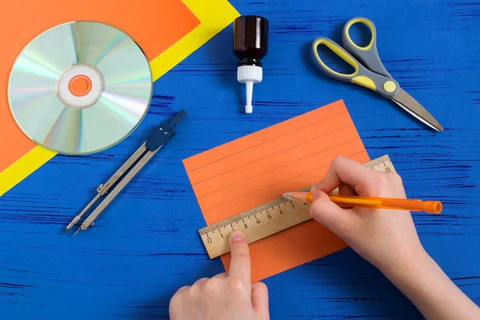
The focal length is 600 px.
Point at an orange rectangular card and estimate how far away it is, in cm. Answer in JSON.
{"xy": [274, 177], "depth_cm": 49.2}
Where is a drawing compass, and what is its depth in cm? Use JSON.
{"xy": [127, 172], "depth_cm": 49.1}
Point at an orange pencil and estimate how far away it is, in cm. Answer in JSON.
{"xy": [370, 202], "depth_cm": 41.0}
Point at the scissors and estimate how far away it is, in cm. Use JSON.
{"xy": [370, 71], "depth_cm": 49.2}
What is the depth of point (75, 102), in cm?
49.1
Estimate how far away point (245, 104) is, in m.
0.500
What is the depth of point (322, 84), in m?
0.502
